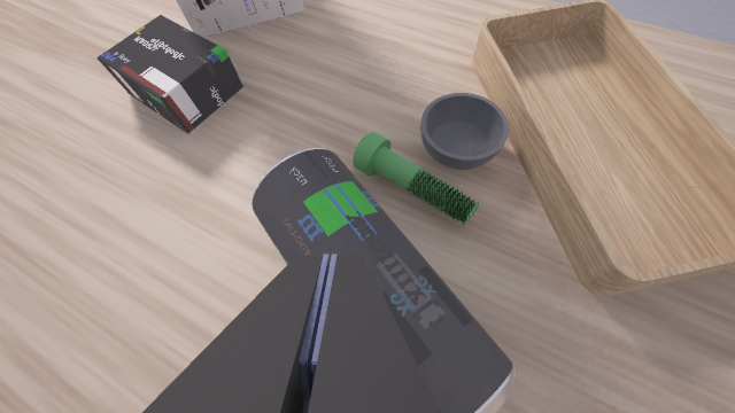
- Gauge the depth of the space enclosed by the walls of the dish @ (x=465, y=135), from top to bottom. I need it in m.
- 0.018 m.
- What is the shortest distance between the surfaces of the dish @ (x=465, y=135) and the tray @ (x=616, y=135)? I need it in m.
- 0.008 m.
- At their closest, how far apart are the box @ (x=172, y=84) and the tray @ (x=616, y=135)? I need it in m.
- 0.172 m.
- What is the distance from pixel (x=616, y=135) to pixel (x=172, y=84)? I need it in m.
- 0.281 m.
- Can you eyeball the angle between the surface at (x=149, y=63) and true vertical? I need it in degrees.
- 90°.
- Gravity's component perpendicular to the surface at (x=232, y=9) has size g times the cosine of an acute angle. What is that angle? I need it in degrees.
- 90°.
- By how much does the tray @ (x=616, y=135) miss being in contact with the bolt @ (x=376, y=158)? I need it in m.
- 0.040 m.
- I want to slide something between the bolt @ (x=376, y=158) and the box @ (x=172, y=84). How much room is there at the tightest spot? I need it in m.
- 0.114 m.
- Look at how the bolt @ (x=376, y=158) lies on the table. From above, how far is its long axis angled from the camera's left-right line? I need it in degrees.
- 38°.
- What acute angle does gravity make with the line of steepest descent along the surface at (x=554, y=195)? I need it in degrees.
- 0°.
